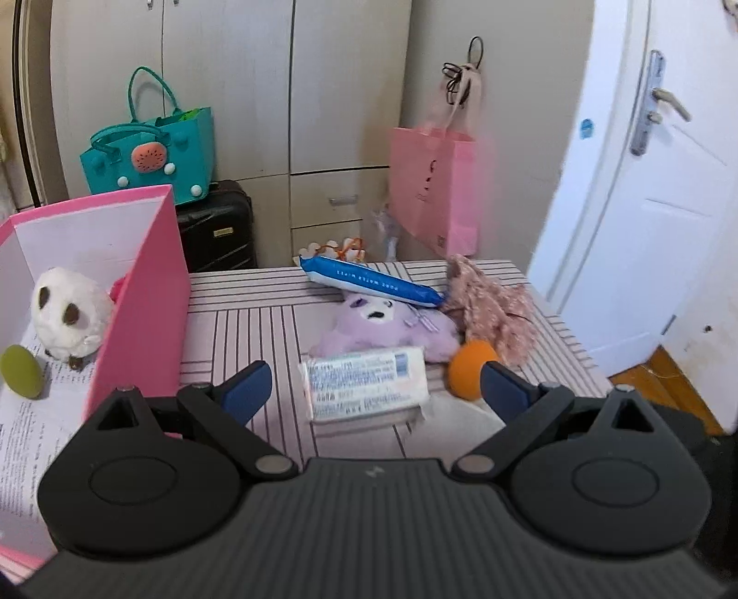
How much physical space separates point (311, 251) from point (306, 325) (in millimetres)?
892

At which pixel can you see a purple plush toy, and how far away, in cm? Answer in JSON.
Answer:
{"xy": [382, 322], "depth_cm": 25.5}

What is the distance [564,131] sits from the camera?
46.2cm

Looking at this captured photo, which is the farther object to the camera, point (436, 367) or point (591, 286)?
point (591, 286)

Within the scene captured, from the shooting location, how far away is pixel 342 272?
28.2 centimetres

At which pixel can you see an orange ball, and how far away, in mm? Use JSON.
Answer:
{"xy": [470, 371], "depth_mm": 237}

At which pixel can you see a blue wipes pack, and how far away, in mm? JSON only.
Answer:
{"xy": [369, 278], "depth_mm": 278}

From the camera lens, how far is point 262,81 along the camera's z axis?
2.567ft

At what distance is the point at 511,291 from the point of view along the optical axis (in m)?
0.31

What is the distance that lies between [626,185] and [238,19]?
0.99 meters

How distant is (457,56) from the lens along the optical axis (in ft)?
2.30

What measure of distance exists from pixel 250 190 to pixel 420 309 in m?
0.85

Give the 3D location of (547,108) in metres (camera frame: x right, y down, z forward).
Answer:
(0.302, -0.305, 0.485)

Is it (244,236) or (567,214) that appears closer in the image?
(567,214)

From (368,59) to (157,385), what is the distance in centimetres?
99.5

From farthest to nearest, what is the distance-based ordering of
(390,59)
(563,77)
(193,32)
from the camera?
(390,59) → (193,32) → (563,77)

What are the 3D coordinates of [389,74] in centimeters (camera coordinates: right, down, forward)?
(5.3, -63.7, 90.6)

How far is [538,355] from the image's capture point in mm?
295

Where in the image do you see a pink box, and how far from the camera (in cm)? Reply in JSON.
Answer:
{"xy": [147, 295], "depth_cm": 18.2}

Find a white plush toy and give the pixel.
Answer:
[69, 317]

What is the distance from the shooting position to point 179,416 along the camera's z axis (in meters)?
0.08

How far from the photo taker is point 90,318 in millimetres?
198

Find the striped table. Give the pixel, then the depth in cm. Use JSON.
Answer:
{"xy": [258, 322], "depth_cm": 29.2}
